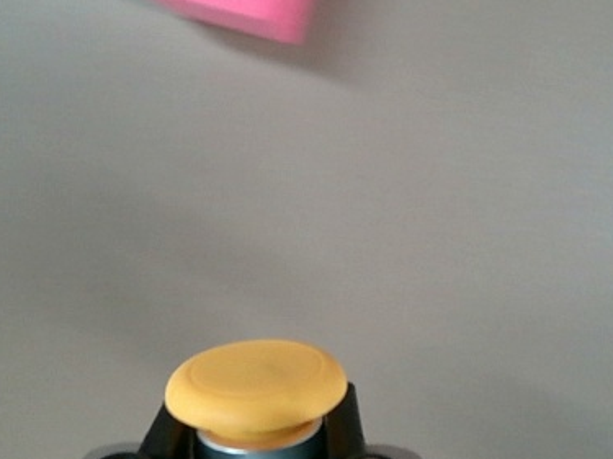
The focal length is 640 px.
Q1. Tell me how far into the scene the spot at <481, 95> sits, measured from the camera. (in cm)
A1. 27.6 centimeters

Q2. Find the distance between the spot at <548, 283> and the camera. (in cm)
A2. 28.2 centimeters

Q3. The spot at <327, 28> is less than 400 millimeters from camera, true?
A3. Yes

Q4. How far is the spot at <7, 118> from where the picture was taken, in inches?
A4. 12.5 inches

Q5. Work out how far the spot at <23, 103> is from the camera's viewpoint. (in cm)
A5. 31.4 centimeters

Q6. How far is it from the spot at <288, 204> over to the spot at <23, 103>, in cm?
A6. 14.4 centimeters

